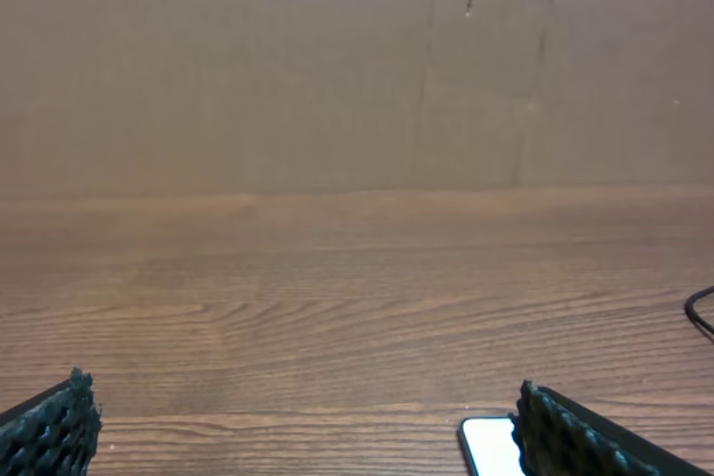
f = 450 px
Measured in the wrist cam image, the phone's vertical distance from the end effector's aim line is 153 mm down.
